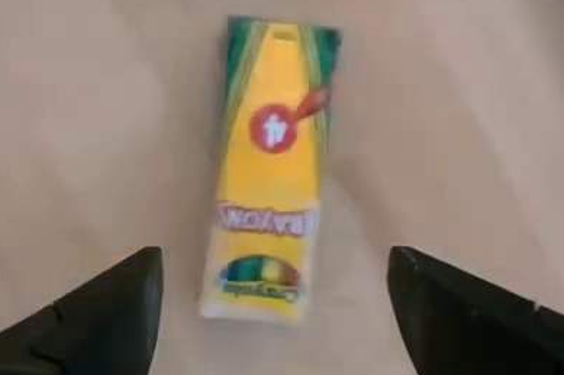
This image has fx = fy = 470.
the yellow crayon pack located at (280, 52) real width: 31 mm
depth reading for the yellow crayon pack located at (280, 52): 146 mm
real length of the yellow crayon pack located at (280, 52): 94 mm
